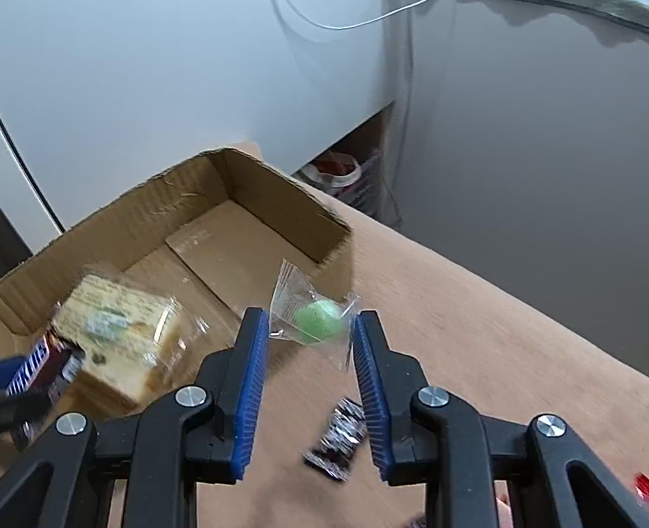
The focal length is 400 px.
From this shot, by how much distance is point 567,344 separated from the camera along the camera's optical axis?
0.257 metres

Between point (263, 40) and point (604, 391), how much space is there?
50.5 cm

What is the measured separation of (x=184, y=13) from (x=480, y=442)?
1.384ft

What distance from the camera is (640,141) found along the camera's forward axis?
1.448 feet

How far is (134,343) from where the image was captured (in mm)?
232

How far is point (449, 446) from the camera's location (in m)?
0.066

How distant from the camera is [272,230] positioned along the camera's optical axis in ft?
1.125

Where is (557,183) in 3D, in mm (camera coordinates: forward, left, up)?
(599, -412, 130)

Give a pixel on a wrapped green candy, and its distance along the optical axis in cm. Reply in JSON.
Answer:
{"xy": [320, 319], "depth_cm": 13.2}

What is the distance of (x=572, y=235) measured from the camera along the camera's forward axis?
637 mm

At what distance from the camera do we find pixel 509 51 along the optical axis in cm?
51.1

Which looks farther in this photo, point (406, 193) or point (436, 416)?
point (406, 193)

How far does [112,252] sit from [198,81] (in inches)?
8.39

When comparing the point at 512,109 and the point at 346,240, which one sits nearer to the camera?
the point at 346,240

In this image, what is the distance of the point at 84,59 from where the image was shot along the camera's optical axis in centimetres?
27.3

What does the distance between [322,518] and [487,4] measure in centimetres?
66.7

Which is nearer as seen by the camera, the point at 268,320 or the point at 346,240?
the point at 268,320

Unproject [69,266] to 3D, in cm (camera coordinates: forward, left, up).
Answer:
(28.3, 21.3, -0.7)
